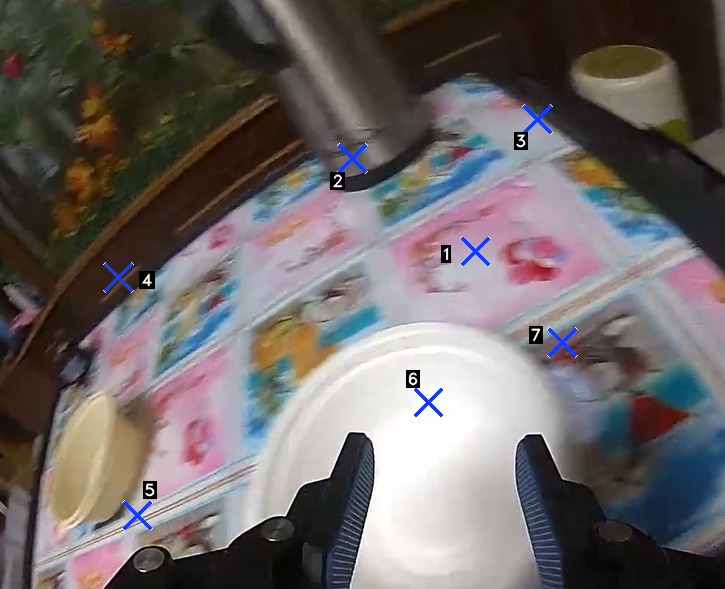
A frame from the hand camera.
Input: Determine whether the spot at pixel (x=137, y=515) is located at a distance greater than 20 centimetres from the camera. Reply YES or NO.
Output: YES
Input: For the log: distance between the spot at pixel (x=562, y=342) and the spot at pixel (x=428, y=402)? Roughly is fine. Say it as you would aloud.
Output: eight centimetres
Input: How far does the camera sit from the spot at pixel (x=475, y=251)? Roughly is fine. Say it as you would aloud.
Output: thirty centimetres
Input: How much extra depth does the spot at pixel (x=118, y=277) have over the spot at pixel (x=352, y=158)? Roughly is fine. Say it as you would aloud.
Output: ninety-one centimetres
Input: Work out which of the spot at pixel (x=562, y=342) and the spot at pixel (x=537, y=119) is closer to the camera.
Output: the spot at pixel (x=562, y=342)
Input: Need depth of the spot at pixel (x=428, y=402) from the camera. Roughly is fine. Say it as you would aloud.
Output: twenty-one centimetres
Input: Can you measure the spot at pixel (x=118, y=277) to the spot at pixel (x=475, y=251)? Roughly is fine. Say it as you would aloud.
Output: one hundred thirty-six centimetres
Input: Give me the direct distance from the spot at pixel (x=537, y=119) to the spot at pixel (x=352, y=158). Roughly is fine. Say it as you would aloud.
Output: eighteen centimetres
